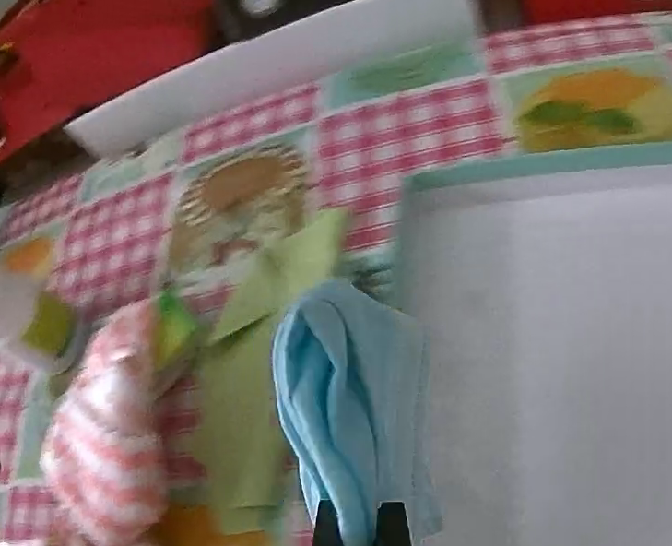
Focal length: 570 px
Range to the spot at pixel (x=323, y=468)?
9.4 centimeters.
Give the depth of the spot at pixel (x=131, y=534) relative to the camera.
23.8 centimeters.
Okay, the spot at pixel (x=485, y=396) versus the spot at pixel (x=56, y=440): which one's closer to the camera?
The spot at pixel (x=485, y=396).
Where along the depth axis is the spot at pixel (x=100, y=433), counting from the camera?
24.5 centimeters.
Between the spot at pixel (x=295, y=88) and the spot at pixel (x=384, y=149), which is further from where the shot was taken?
The spot at pixel (x=295, y=88).
